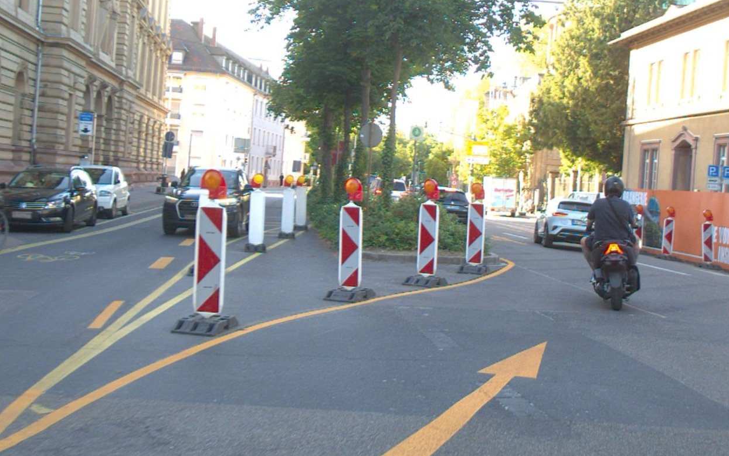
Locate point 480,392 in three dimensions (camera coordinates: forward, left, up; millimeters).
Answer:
(7035, -843, -1141)

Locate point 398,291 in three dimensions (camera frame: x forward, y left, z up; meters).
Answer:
(12.94, -0.46, -0.83)

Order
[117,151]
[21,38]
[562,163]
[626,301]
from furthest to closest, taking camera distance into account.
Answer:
[562,163], [117,151], [21,38], [626,301]

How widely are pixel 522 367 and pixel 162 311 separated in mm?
4115

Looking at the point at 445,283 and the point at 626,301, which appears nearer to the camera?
the point at 626,301

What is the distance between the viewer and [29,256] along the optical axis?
15.8 m

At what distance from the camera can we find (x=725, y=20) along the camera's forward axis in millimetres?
42632

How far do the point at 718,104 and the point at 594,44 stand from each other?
46.1 feet

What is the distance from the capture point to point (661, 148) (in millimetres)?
49160

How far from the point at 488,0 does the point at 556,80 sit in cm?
3870

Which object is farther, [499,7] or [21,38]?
[21,38]

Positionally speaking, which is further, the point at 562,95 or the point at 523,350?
the point at 562,95

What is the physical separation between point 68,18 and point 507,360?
103 feet

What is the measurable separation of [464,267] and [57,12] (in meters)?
24.0

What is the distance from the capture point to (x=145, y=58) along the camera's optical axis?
204 ft

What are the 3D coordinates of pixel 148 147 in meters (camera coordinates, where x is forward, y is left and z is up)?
(65.84, 15.14, 5.41)

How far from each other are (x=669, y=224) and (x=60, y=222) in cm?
1782

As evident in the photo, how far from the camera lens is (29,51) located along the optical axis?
3347 cm

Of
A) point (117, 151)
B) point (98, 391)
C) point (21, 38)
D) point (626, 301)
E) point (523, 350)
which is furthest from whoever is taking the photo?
point (117, 151)

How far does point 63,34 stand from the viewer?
35140 millimetres

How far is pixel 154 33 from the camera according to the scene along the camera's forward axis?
62227mm

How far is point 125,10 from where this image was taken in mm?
48480

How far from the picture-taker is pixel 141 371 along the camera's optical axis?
23.9 feet
